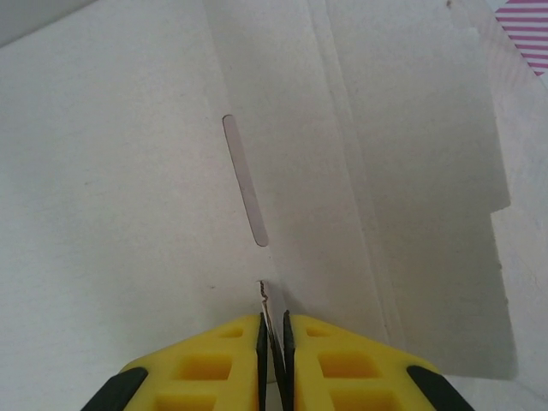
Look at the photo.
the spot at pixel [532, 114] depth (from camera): 35.1 cm
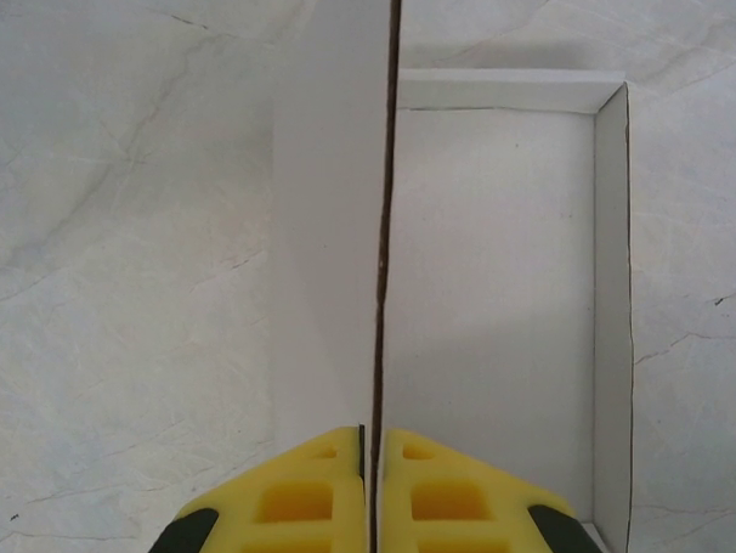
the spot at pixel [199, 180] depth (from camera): 22.0 cm
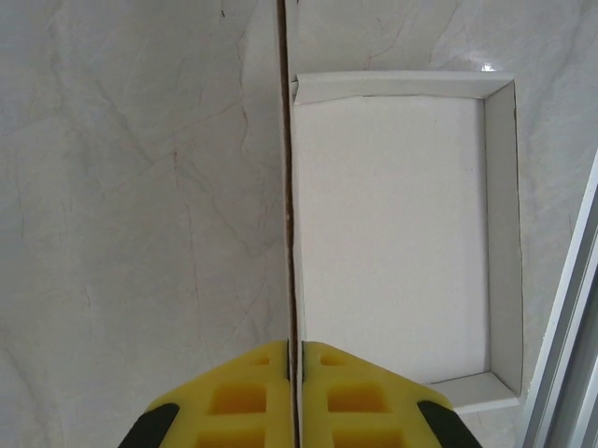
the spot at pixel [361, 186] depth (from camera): 22.9 cm
